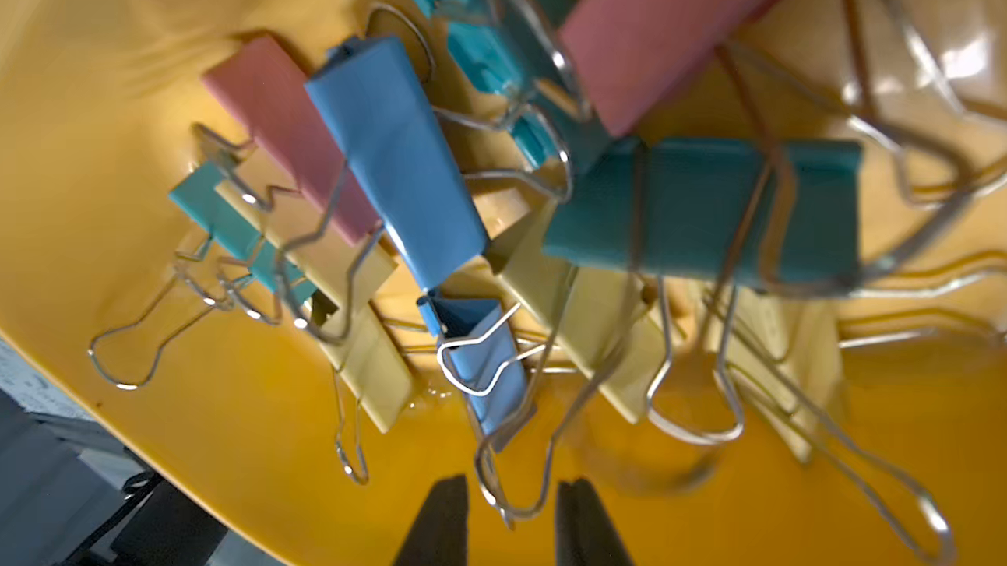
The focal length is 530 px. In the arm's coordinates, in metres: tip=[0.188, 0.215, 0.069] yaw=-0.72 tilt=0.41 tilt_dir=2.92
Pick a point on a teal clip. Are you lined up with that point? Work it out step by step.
Teal clip: pixel (698, 173)
Spot straight below the gripper: (601, 279)
Gap right in the image ≈ 0.017 m
Gap up in the image ≈ 0.044 m
Image right, in the arm's axes = (cos(yaw), sin(yaw)) = (cos(-0.72), sin(-0.72)) = (0.752, -0.659)
Image up, in the arm's axes = (-sin(yaw), cos(yaw)) = (0.659, 0.752)
Move = gap right · image right + gap up · image up = 0.017 · (0.752, -0.659) + 0.044 · (0.659, 0.752) = (0.042, 0.022) m
Target = tip + move = (0.188, 0.215) + (0.042, 0.022) = (0.230, 0.237) m
Length of the move = √(0.042² + 0.022²) = 0.047 m
Lined up (within 0.02 m)? 0.047 ≥ 0.02, so no
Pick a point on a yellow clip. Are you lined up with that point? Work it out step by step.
Yellow clip: pixel (532, 273)
Spot straight below the gripper: (601, 279)
Gap right in the image ≈ -0.015 m
Gap up in the image ≈ 0.009 m
Image right, in the arm's axes = (cos(yaw), sin(yaw)) = (cos(-0.72), sin(-0.72)) = (0.752, -0.659)
Image up, in the arm's axes = (-sin(yaw), cos(yaw)) = (0.659, 0.752)
Move = gap right · image right + gap up · image up = -0.015 · (0.752, -0.659) + 0.009 · (0.659, 0.752) = (-0.005, 0.017) m
Target = tip + move = (0.188, 0.215) + (-0.005, 0.017) = (0.183, 0.232) m
Length of the move = √((-0.005)² + 0.017²) = 0.018 m
Lined up (within 0.02 m)? 0.018 < 0.02, so yes
